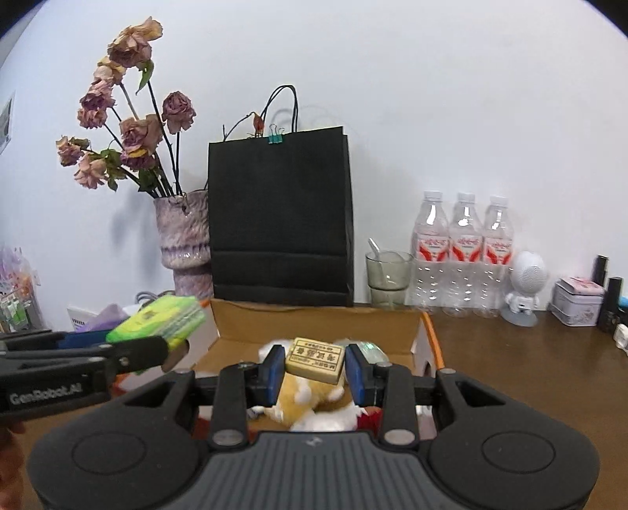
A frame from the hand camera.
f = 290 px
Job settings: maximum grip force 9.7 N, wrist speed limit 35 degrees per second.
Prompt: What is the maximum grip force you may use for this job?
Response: 9.7 N

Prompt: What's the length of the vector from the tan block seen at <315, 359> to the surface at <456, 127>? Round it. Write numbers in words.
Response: Twenty inches

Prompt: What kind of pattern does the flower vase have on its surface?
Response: It has a mottled, marble-like pattern.

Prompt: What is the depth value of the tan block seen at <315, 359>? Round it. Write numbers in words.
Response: Five inches

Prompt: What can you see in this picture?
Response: My black gripper with blue-tipped fingers is holding a small tan block in front of an open box on a brown table, with a black paper bag, a vase of flowers and water bottles behind it.

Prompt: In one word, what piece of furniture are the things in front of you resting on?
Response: Table

